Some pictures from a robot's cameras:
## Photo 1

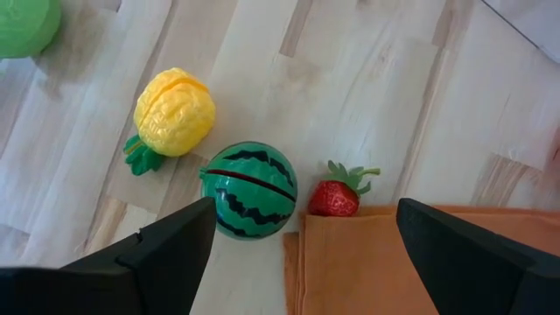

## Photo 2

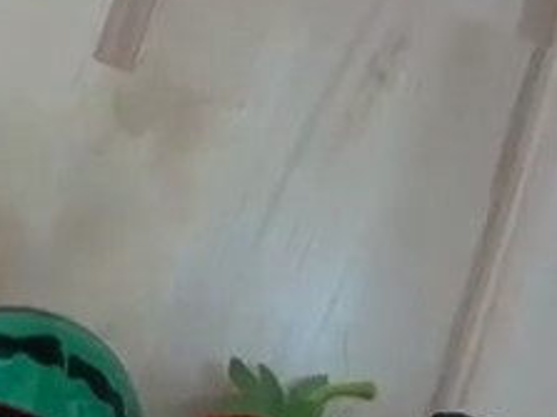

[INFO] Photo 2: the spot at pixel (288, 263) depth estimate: 229 mm.
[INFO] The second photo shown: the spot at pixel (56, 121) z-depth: 223 mm.
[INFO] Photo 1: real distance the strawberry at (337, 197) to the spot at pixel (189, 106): 111 mm.
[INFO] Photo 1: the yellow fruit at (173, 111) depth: 175 mm.
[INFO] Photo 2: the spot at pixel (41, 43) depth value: 227 mm.
